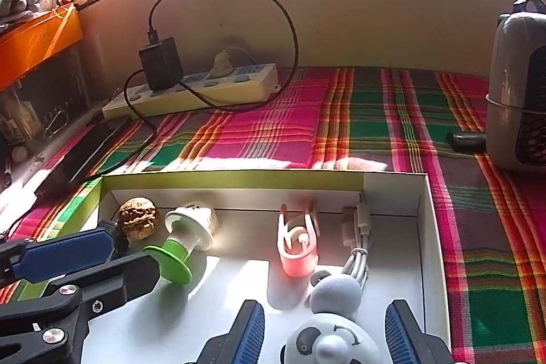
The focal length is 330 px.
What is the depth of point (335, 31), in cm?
39.9
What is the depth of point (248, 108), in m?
0.345
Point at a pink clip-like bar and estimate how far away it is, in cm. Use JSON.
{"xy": [296, 233], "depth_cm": 18.5}
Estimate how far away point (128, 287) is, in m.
0.118
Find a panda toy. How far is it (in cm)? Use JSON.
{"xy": [331, 362], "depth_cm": 12.6}
